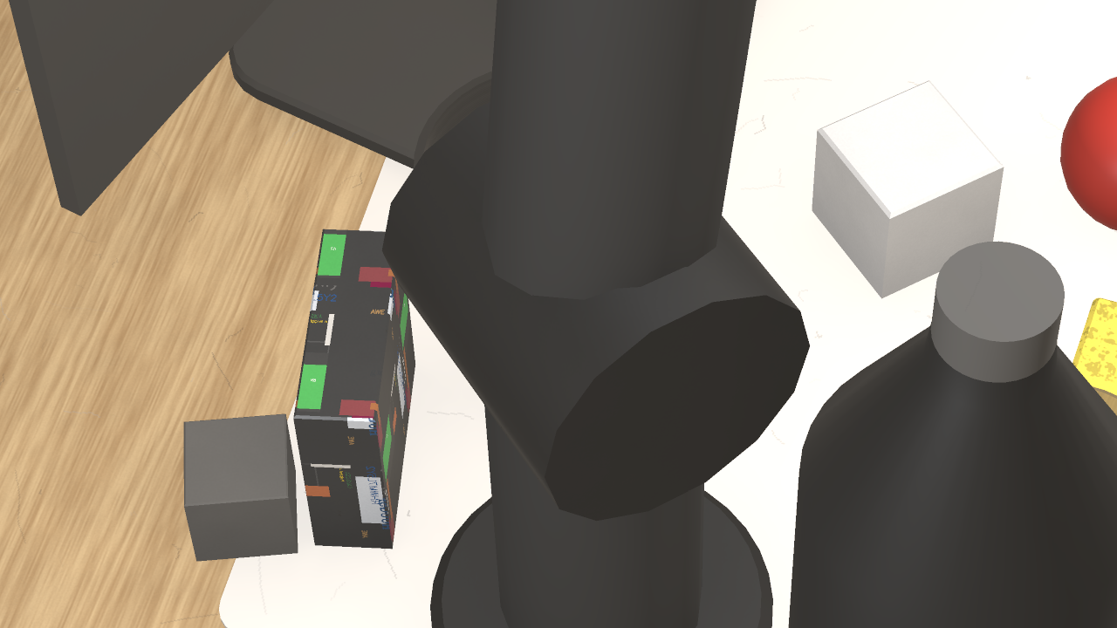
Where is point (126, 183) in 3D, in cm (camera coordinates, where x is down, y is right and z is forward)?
(-5.0, -16.6, 112.0)

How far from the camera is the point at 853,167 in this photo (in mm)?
1049

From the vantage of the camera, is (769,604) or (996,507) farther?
(769,604)

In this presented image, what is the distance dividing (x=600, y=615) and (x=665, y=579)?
0.076 ft

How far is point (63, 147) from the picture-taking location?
89.7cm

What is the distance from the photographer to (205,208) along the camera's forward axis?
3.646 feet

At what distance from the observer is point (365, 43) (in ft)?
3.759

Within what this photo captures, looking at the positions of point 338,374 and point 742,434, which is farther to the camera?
point 338,374

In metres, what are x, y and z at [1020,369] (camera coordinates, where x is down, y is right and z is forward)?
(0.013, 0.108, 0.681)

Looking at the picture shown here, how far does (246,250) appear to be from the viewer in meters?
1.098

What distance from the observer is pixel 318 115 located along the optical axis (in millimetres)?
1125

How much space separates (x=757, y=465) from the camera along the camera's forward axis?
1.029 m

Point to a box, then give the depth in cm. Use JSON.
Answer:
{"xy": [354, 392], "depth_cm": 95.7}

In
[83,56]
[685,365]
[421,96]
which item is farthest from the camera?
[421,96]

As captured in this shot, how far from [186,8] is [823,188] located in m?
0.269

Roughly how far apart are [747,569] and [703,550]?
16 mm

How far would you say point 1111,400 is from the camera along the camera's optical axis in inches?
35.13

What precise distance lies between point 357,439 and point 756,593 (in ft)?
0.462
